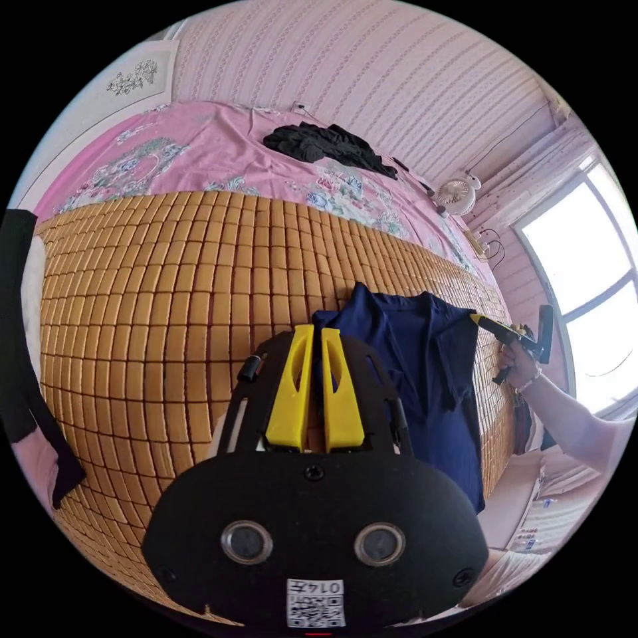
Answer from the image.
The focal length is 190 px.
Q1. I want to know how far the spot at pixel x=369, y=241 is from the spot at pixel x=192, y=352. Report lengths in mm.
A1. Around 463 mm.

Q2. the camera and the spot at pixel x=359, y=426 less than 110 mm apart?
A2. yes

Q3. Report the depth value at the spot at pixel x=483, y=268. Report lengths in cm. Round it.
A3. I'd say 106 cm.

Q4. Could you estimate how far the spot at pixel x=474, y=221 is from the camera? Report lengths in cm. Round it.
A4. I'd say 158 cm.

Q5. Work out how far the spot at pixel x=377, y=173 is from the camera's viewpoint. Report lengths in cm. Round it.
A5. The camera is 76 cm from the spot at pixel x=377, y=173.

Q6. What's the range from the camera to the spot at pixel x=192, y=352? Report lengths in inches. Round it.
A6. 8 in or so.

